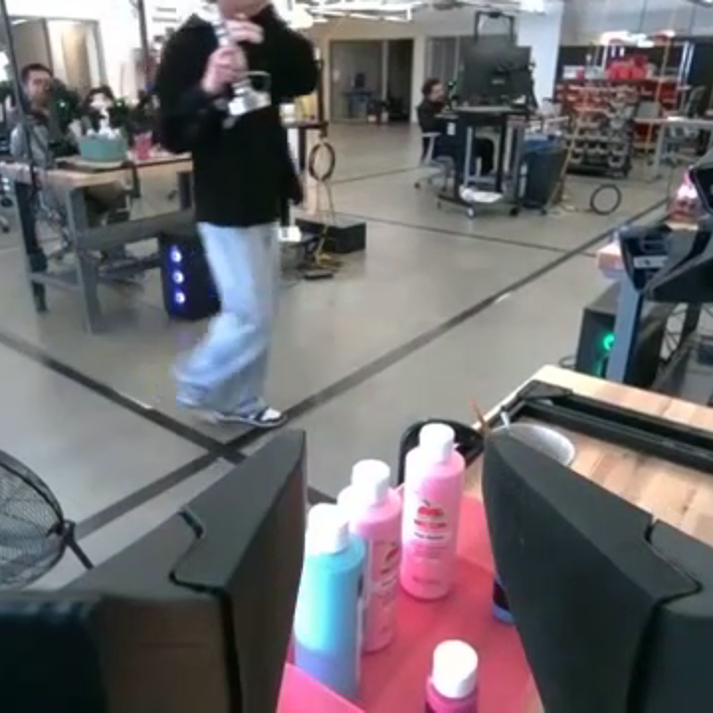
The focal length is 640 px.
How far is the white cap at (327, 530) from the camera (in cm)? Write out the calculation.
Actual size ~ 3.2 cm
Edge pixels: (327, 504), (327, 553)
Size in the image = 553 - 504 = 49 px
Distance from the camera = focal length * actual size / size in the image = 640 * 3.2 / 49 = 41.8 cm
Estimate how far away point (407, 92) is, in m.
5.765
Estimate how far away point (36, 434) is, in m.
2.552
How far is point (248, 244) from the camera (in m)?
2.091
